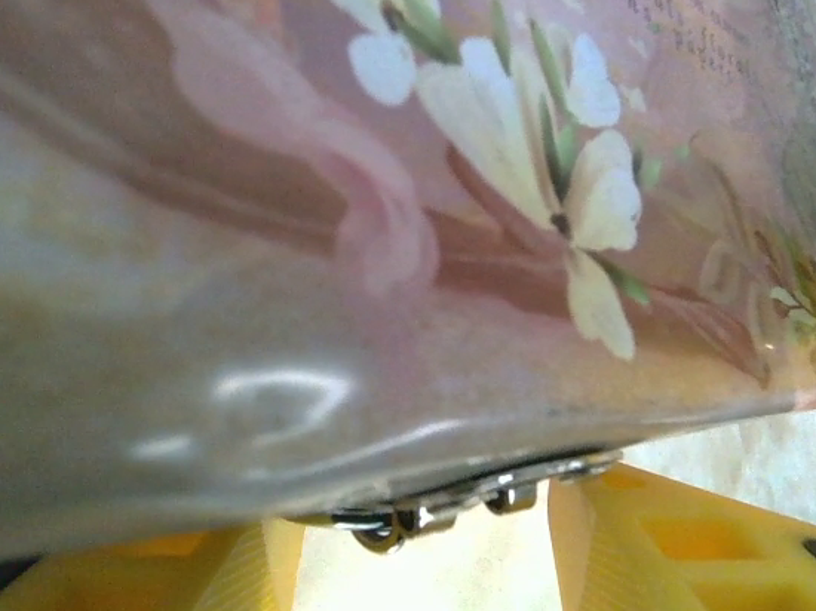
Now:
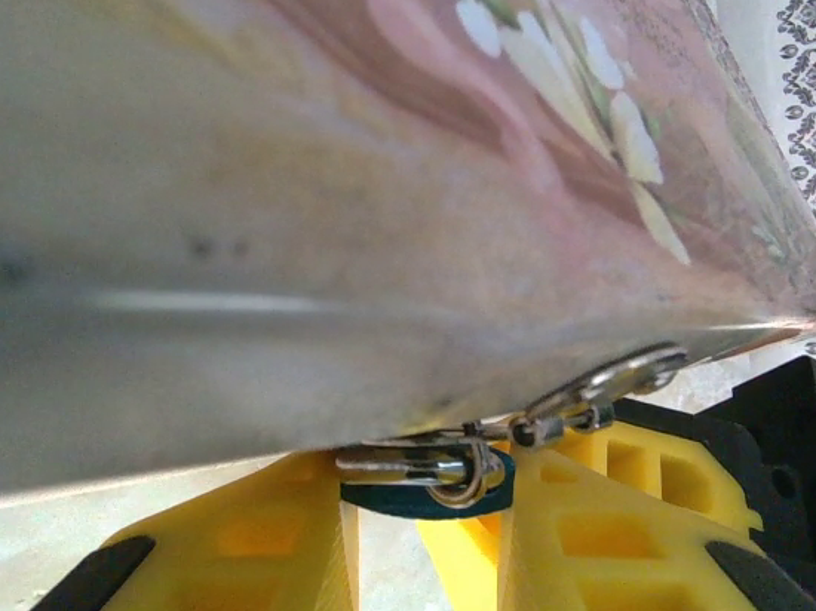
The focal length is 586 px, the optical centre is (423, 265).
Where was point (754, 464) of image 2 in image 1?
out of view
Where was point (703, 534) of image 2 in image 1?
on the gripper
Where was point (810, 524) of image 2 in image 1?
out of view
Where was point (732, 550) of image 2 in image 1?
on the gripper
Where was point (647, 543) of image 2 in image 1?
on the gripper
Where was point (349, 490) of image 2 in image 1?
on the gripper
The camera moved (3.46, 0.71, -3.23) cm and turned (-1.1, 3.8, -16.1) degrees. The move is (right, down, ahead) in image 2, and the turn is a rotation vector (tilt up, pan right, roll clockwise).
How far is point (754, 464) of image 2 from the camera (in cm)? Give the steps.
Match in image 1: out of view, so can't triangulate
Estimated depth ≈ 12.4 cm
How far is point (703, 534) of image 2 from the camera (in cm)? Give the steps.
Match in image 1: it moves with the camera, so can't triangulate
Estimated depth ≈ 6.5 cm
